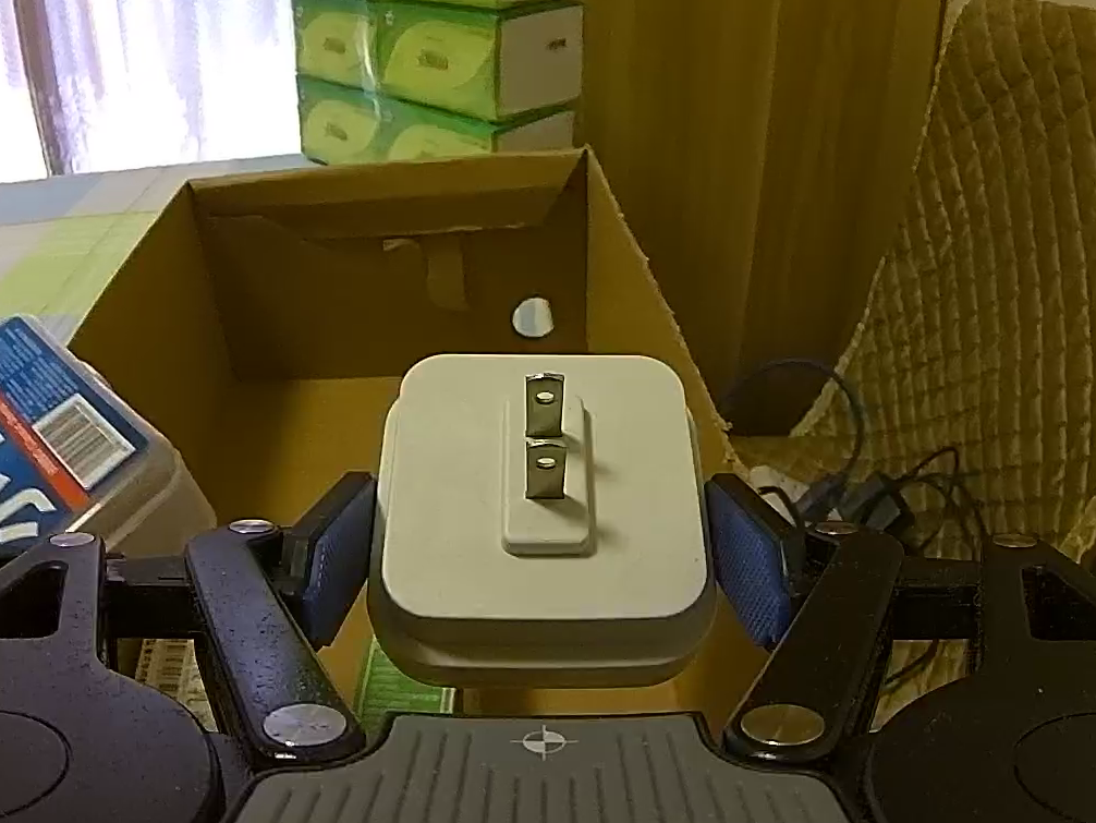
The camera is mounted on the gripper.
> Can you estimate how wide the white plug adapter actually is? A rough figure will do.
The white plug adapter: about 0.05 m.
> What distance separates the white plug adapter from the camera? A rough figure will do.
Looks like 0.12 m.
